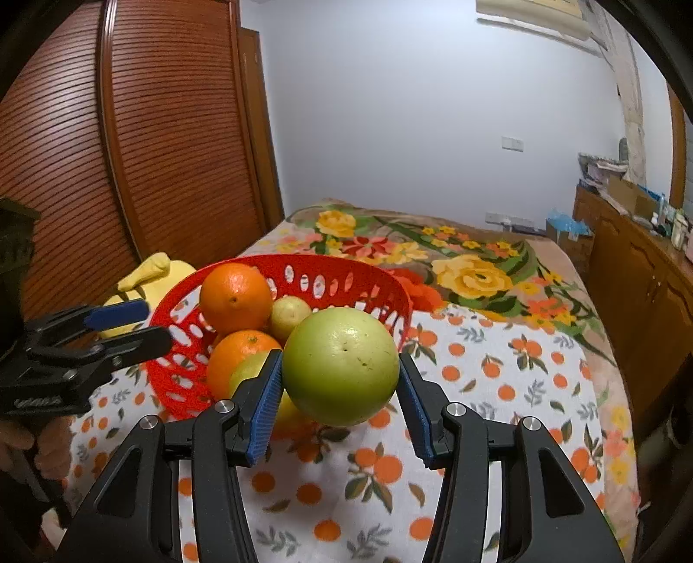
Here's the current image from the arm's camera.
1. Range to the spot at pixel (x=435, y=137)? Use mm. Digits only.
1633
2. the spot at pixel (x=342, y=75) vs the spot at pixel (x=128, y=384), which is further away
spot at pixel (x=342, y=75)
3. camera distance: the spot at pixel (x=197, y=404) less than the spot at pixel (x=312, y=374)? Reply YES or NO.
NO
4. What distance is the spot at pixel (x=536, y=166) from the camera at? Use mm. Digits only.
1412
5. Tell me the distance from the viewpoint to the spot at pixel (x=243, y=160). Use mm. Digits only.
1136
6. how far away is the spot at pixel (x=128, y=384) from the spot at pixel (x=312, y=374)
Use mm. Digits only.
350
